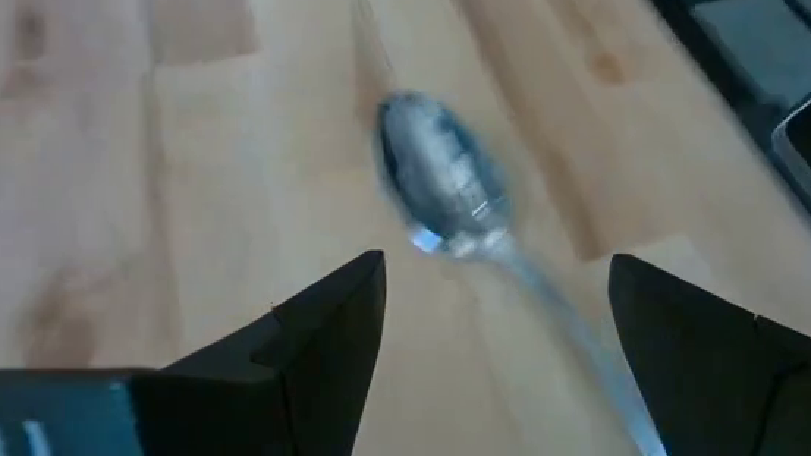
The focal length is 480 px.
With the gripper as reference, the shiny metal spoon sits to the left.
In the wrist camera image, the vertical offset of the shiny metal spoon from the gripper's pointing line is 0.7 centimetres up.
Along the camera's viewing axis, the shiny metal spoon is 15.9 centimetres out.
